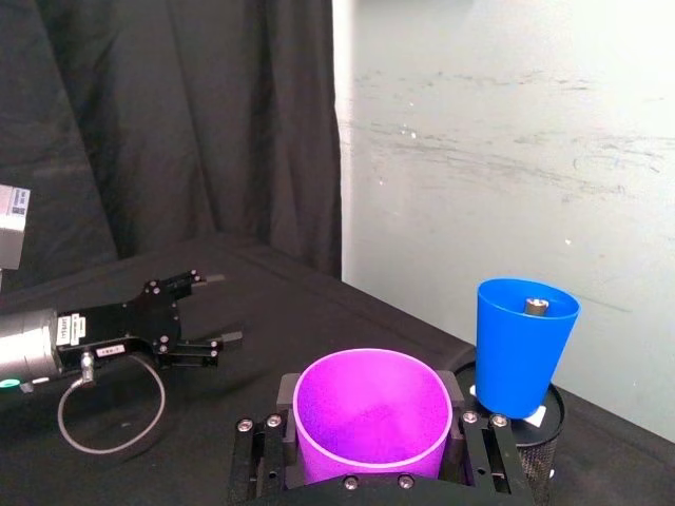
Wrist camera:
Which is the more distant of the blue cup at <519, 345> and the purple cup at <371, 408>?

blue cup

how long is the thing, the blue cup at <519, 345>
(Unit: centimetres)

9.7

Find the real distance, not the image one, between the purple cup at <371, 408> and the blue cup at <519, 345>. (Unit: centimetres)

13.4

